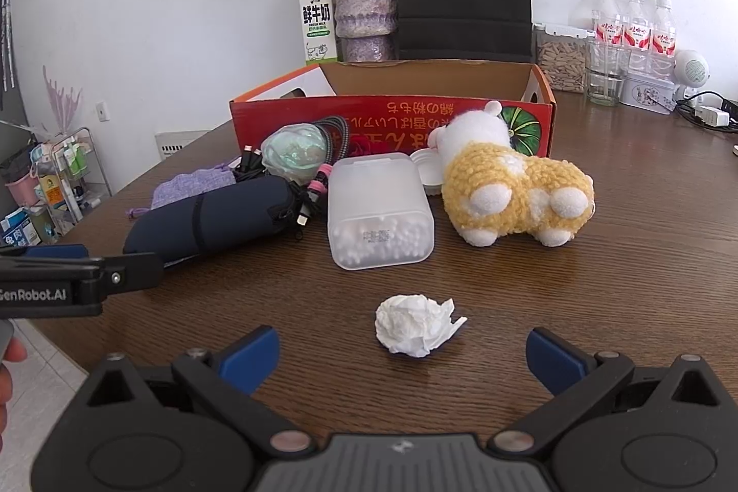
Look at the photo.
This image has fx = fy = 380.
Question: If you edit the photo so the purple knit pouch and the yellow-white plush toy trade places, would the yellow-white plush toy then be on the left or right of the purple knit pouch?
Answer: left

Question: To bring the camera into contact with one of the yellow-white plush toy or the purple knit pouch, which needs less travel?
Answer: the yellow-white plush toy

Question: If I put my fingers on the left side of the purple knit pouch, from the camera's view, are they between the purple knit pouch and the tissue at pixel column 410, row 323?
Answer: no

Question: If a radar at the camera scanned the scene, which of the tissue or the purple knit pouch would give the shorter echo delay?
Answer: the tissue

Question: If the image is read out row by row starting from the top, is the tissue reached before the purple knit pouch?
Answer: no

